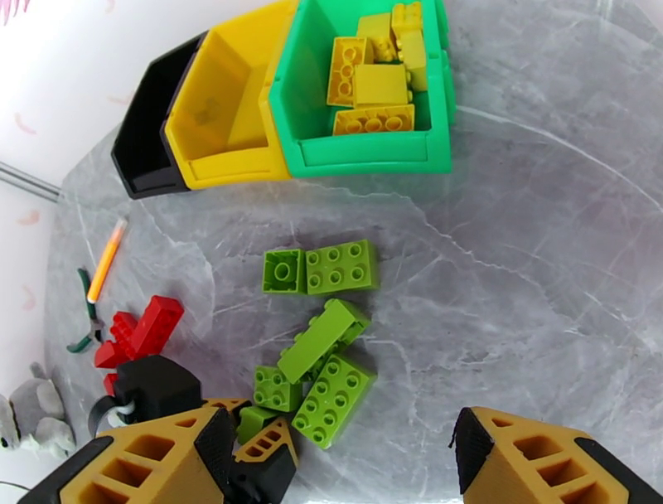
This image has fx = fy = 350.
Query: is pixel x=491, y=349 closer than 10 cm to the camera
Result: no
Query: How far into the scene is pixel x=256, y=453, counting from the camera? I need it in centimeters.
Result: 20 cm
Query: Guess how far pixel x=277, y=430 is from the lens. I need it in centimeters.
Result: 22 cm
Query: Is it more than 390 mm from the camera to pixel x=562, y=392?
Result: no
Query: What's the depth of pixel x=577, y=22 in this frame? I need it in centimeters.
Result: 22 cm
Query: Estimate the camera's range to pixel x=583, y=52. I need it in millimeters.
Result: 212 mm
